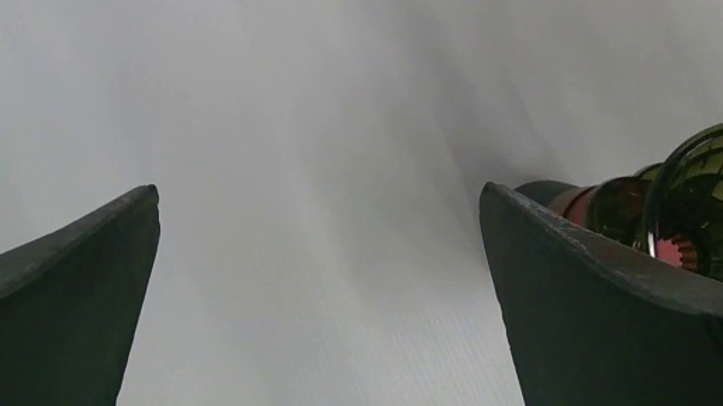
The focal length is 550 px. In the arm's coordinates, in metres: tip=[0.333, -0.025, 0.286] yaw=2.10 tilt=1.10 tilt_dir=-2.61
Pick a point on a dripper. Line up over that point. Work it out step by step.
Dripper: at (722, 197)
Where the gripper would land: (321, 231)
Gap right in the picture: about 0.177 m
Gap up in the picture: about 0.008 m
Picture right, in the arm's axes = (cos(yaw), sin(yaw)) = (cos(2.10), sin(2.10)) = (-0.505, 0.863)
Picture up, in the arm's axes = (-sin(yaw), cos(yaw)) = (-0.863, -0.505)
Move = gap right * picture right + gap up * picture up = 0.177 * (-0.505, 0.863) + 0.008 * (-0.863, -0.505) = (-0.096, 0.149) m
Target = tip + move = (0.333, -0.025) + (-0.096, 0.149) = (0.237, 0.124) m
Distance to move = sqrt((-0.096)^2 + 0.149^2) = 0.177 m
Lined up before the move (within 0.02 m)? 0.177 >= 0.02, so no
